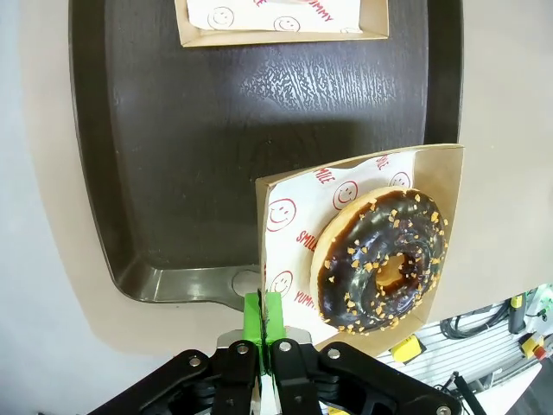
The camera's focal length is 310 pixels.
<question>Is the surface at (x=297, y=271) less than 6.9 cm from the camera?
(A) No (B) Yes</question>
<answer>(A)</answer>
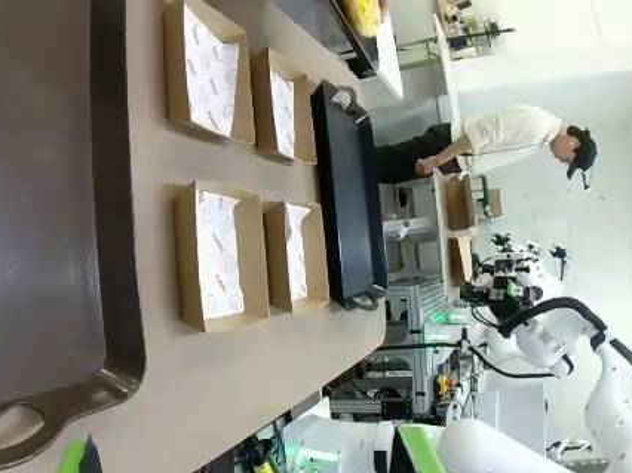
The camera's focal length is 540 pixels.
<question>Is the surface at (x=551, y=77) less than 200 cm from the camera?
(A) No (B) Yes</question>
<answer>(A)</answer>
